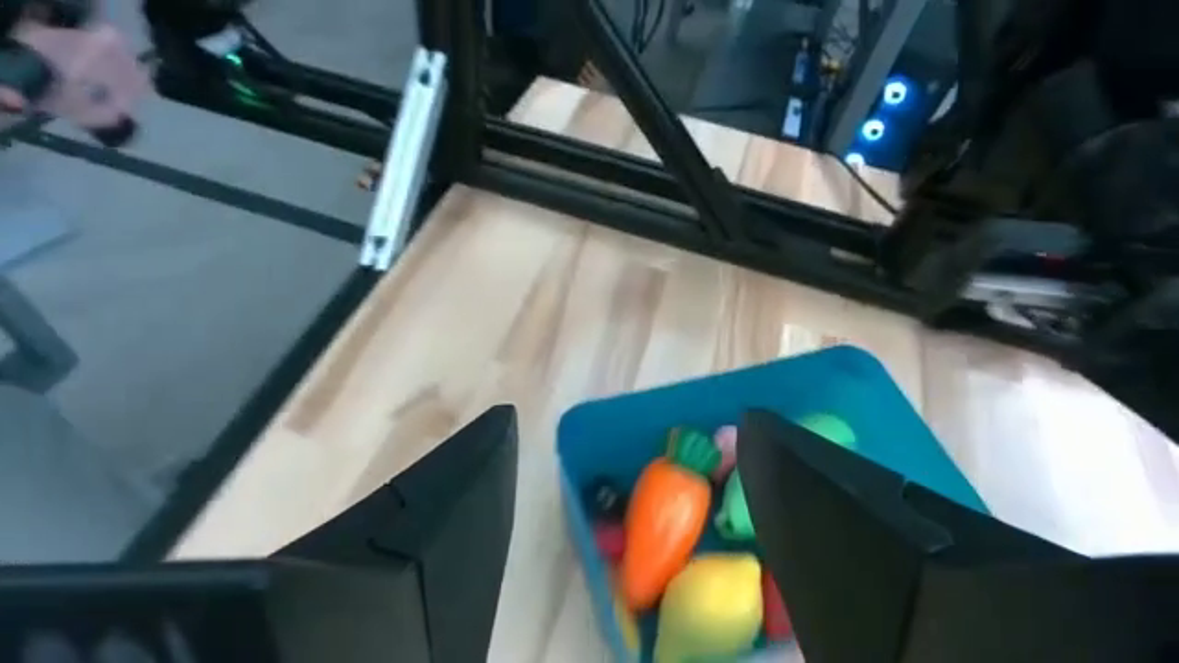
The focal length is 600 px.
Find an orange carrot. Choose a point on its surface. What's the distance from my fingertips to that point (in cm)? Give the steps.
Where the fingertips would meet: at (643, 430), depth: about 10.9 cm
Orange carrot: at (673, 494), depth: about 28.6 cm
Ahead = object depth - fingertip depth = 28.6 - 10.9 = 17.7 cm
Right of the fingertips: about 3.1 cm
Down from the fingertips: about 6.1 cm
Distance = sqrt(ahead^2 + right^2 + down^2) = sqrt(17.7^2 + 3.1^2 + 6.1^2) = 19.0 cm
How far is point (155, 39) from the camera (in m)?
0.47
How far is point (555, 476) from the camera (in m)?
0.33
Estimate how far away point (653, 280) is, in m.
0.43
